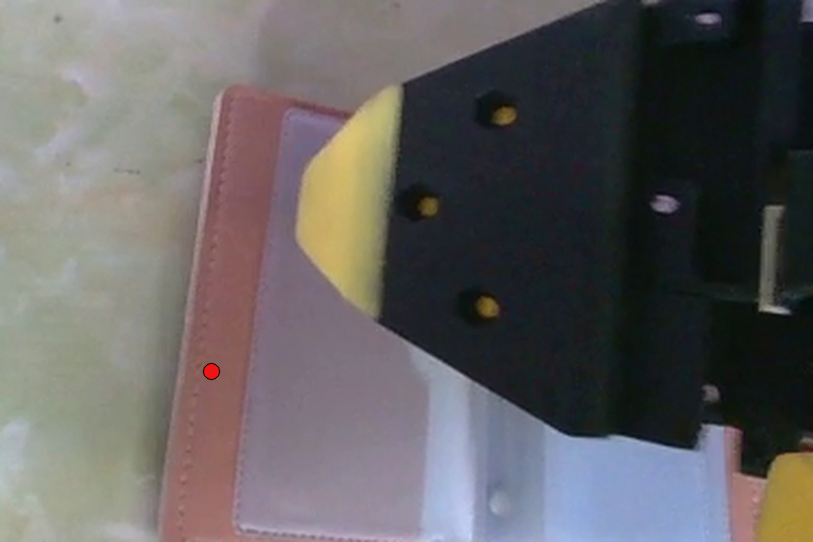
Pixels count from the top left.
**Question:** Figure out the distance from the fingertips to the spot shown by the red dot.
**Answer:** Approximately 10.0 centimetres

